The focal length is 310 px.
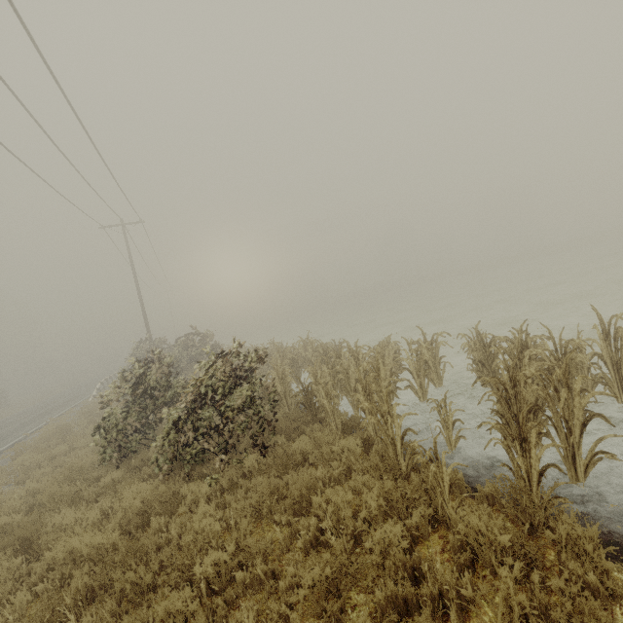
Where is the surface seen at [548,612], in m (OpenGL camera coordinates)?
(2.08, -2.64, -2.73)

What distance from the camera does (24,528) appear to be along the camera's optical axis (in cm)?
581

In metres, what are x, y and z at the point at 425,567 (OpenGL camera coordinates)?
(1.16, -2.59, -3.16)

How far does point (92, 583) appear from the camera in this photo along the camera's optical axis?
433cm

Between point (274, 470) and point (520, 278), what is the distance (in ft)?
114

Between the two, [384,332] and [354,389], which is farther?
[384,332]

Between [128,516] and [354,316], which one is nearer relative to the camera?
[128,516]

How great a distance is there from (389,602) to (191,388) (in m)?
5.90

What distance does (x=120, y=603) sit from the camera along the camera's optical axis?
4.07 metres

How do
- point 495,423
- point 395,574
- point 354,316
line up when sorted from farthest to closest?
1. point 354,316
2. point 495,423
3. point 395,574

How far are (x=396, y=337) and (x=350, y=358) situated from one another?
1078cm

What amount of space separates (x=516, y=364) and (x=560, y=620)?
13.7 feet

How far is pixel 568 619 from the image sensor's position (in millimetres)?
2643

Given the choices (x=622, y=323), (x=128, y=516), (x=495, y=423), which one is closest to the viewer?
(x=495, y=423)

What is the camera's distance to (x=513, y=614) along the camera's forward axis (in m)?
2.62

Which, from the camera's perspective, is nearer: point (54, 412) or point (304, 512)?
point (304, 512)

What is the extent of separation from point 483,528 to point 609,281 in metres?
22.8

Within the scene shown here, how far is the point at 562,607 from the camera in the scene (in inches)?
104

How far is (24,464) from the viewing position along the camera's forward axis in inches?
407

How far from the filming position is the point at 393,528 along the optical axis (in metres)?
3.62
